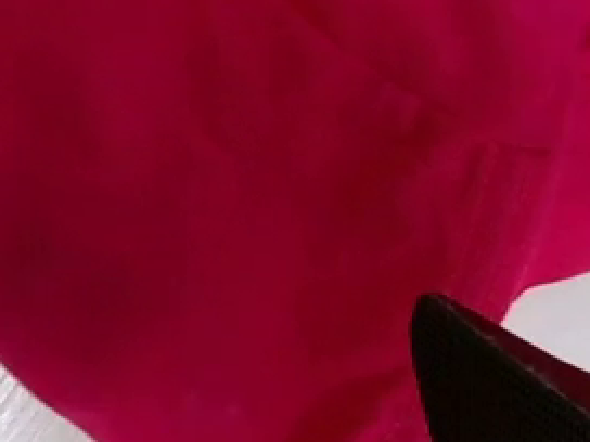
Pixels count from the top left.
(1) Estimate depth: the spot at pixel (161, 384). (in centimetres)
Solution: 17.0 centimetres
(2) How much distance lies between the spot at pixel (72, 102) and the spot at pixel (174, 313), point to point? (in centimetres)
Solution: 4.6 centimetres
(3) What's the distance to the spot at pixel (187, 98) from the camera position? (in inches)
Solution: 6.3 inches
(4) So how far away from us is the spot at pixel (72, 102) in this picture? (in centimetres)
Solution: 15.4 centimetres
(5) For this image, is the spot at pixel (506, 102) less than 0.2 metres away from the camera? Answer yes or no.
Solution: Yes
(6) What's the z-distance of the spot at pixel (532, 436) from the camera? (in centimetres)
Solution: 10.9 centimetres
